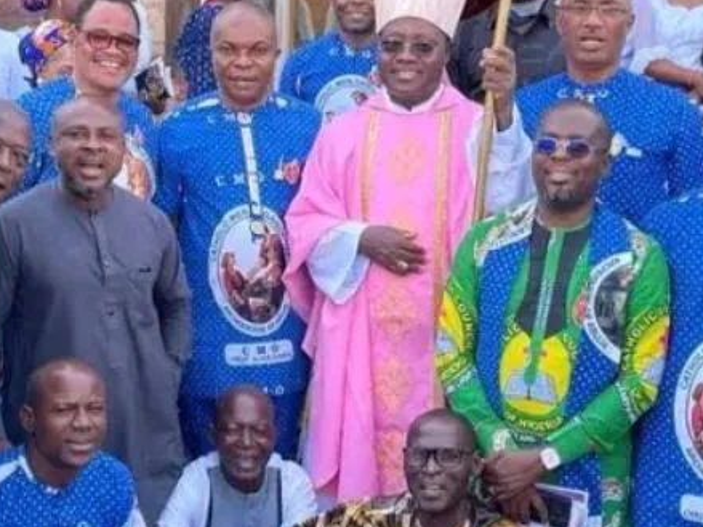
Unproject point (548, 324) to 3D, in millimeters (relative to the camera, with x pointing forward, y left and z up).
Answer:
(3405, -502, -155)

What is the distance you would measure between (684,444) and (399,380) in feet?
2.99

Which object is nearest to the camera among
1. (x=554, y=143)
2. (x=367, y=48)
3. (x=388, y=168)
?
(x=554, y=143)

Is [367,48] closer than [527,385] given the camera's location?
No

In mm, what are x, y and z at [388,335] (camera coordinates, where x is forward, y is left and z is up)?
(3912, -108, -213)

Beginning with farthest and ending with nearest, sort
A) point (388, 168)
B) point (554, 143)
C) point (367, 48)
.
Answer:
1. point (367, 48)
2. point (388, 168)
3. point (554, 143)

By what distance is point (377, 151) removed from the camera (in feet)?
13.0

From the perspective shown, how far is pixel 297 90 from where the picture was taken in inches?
208

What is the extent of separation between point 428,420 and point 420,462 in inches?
4.3

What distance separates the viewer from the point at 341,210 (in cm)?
397

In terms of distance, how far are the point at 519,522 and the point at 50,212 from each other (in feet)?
4.97

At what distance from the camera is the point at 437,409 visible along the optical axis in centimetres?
354

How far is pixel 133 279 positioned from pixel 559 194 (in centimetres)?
118

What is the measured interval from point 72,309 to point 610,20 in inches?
70.5

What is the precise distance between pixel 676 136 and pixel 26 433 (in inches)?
79.8

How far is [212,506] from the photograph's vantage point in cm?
393

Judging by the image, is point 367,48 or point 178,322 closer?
point 178,322

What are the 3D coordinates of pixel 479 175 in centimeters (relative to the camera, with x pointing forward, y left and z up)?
(379, -37, 25)

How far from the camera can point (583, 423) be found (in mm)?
3342

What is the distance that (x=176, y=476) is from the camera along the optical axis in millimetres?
3906

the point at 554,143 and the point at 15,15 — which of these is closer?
the point at 554,143

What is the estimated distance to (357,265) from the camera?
12.8ft

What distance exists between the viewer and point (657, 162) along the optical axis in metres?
3.88
